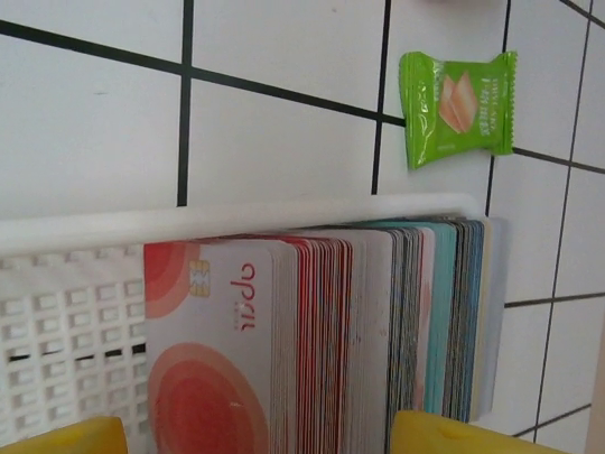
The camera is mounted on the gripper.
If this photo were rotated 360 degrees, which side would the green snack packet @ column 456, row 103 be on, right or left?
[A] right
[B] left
[A]
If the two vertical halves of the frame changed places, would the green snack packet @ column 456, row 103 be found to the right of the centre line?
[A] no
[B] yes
[A]
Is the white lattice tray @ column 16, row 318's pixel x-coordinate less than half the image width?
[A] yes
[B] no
[A]
